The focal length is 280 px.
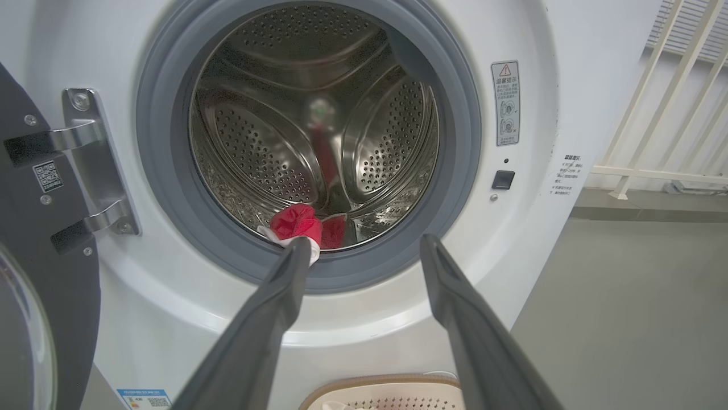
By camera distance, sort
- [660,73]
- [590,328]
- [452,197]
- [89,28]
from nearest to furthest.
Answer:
[89,28], [452,197], [590,328], [660,73]

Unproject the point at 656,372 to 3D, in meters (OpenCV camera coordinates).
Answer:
(0.660, 0.394, 0.579)

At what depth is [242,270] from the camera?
0.315 meters

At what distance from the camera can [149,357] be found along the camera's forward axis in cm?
34.0

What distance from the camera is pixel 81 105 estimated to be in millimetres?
212

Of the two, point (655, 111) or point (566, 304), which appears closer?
point (566, 304)

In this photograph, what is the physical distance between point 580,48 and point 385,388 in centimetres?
47.3

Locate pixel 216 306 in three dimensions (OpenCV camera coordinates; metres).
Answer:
(-0.180, 0.132, 0.334)

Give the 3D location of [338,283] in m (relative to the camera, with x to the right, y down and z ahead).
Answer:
(-0.032, 0.107, 0.345)

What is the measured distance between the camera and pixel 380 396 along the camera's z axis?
16.06 inches

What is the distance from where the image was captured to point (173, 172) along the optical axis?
255 millimetres

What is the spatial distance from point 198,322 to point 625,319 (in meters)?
1.005

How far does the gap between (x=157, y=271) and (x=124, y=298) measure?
0.145 feet

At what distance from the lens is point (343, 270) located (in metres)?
0.354

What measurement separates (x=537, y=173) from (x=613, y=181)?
4.284 ft

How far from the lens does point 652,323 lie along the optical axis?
2.313 feet

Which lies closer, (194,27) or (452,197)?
(194,27)

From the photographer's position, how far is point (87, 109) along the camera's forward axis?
0.215 metres

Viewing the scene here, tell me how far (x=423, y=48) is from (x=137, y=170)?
278 millimetres

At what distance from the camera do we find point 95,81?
21.0 cm

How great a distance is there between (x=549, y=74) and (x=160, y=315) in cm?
47.5

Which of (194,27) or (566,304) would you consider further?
(566,304)

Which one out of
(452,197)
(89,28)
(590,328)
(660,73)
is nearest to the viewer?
(89,28)
